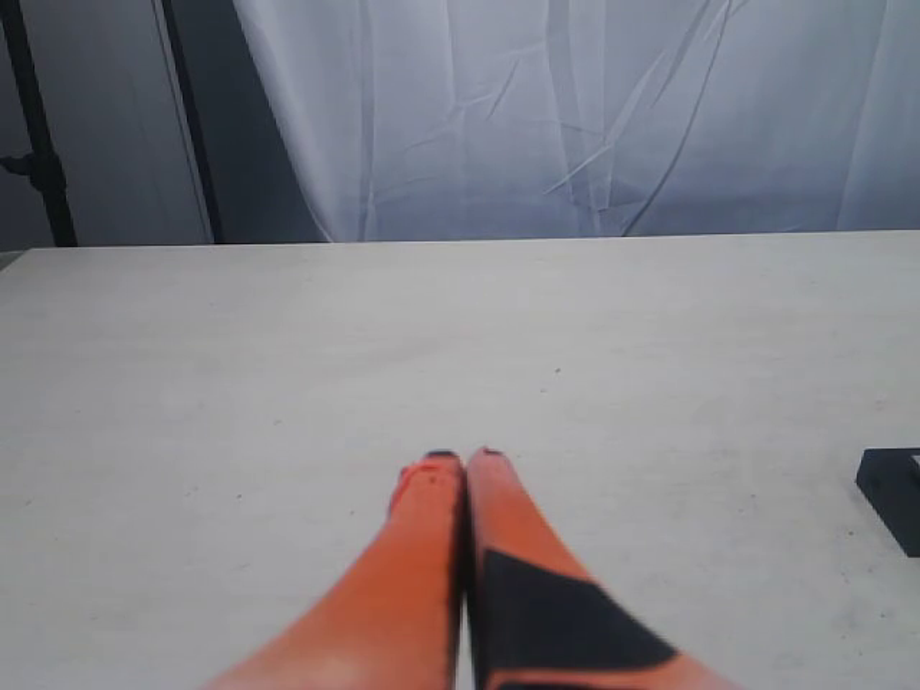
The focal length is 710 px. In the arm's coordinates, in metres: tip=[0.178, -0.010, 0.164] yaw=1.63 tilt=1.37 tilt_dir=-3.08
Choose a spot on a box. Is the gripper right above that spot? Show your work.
Box: pixel (894, 493)
Spot straight below the gripper: below the image
Error right in the image ≈ 0.218 m
Error up in the image ≈ 0.175 m
Image right, in the arm's axes = (cos(yaw), sin(yaw)) = (cos(1.63), sin(1.63)) = (-0.059, 0.998)
Image up, in the arm's axes = (-sin(yaw), cos(yaw)) = (-0.998, -0.059)
Move = error right · image right + error up · image up = 0.218 · (-0.059, 0.998) + 0.175 · (-0.998, -0.059) = (-0.188, 0.207) m
Target = tip + move = (0.178, -0.010) + (-0.188, 0.207) = (-0.010, 0.197) m
Distance to move = √((-0.188)² + 0.207²) = 0.280 m
Lined up (within 0.02 m)? 0.280 ≥ 0.02, so no
